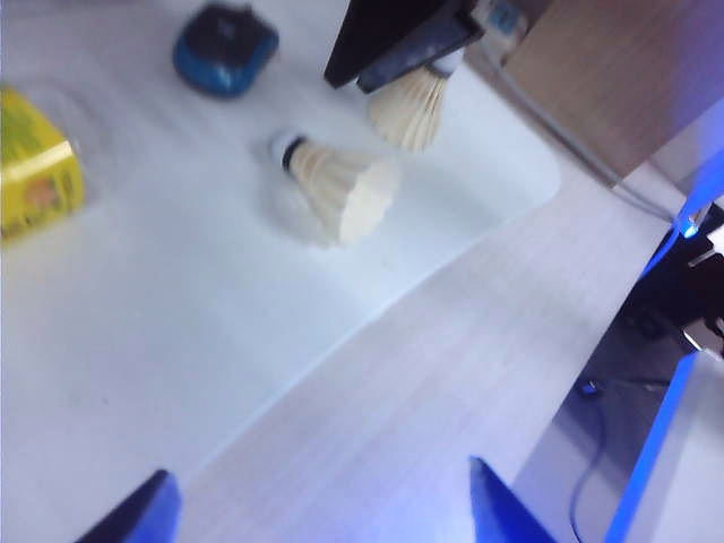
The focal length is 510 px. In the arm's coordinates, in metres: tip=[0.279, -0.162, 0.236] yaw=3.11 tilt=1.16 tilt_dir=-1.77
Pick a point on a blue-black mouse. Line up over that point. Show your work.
Blue-black mouse: at (222, 50)
Where the gripper would land: below the image
Error right in the image ≈ -0.055 m
Error up in the image ≈ 0.292 m
Image right, in the arm's axes = (cos(yaw), sin(yaw)) = (cos(3.11), sin(3.11)) = (-1.000, 0.032)
Image up, in the arm's axes = (-sin(yaw), cos(yaw)) = (-0.032, -1.000)
Move = error right × image right + error up × image up = -0.055 × (-1.000, 0.032) + 0.292 × (-0.032, -1.000) = (0.046, -0.294) m
Goal = tip + move = (0.279, -0.162) + (0.046, -0.294) = (0.325, -0.456) m
Distance to move = √(0.046² + (-0.294)²) = 0.298 m
Already lined up (within 0.02 m)? 0.298 ≥ 0.02, so no
